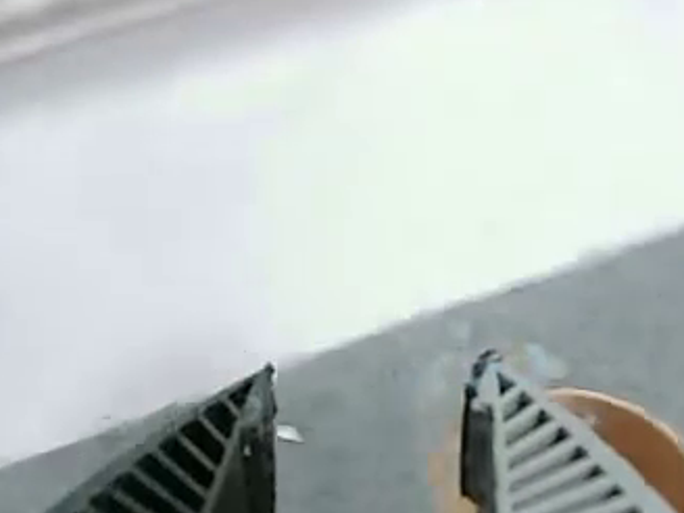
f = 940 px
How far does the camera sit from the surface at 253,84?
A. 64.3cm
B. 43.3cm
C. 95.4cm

B. 43.3cm

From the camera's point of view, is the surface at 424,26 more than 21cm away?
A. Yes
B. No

A. Yes

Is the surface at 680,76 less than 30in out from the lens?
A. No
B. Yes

B. Yes

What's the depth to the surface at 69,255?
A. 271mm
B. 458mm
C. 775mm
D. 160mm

B. 458mm

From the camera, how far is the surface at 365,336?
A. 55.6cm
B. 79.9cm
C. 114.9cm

A. 55.6cm

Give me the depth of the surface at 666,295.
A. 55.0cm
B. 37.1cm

A. 55.0cm

